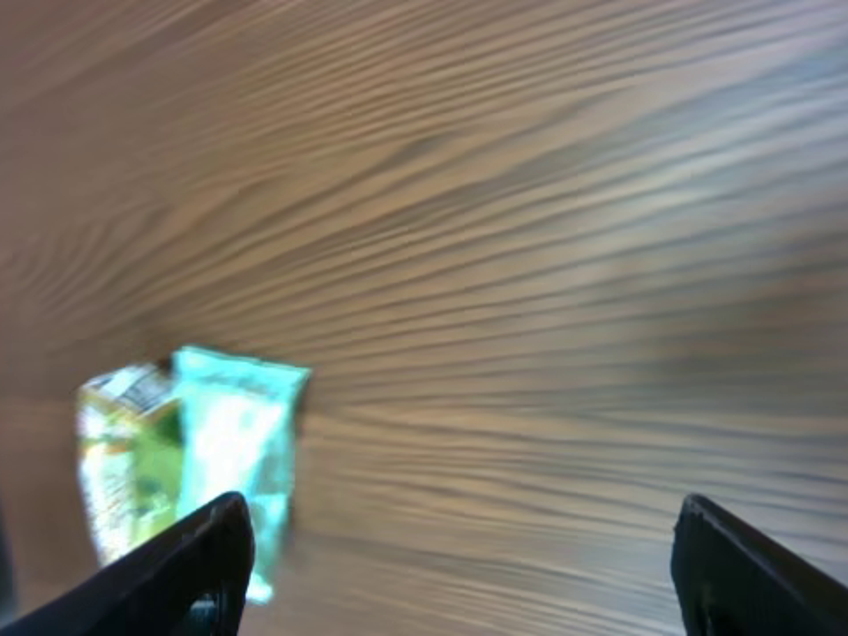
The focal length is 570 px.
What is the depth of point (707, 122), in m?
0.195
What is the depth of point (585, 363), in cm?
22.9
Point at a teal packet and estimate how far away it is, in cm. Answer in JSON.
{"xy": [235, 391], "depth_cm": 30.5}
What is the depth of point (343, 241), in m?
0.276
